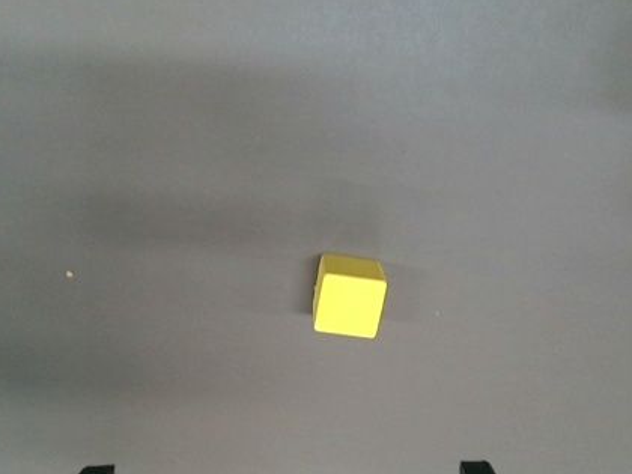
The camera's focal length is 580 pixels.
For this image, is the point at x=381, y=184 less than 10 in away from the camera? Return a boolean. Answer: false
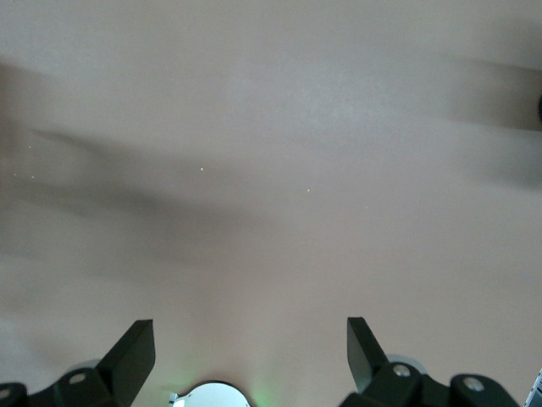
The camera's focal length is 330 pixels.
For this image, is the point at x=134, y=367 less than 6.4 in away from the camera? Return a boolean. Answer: true
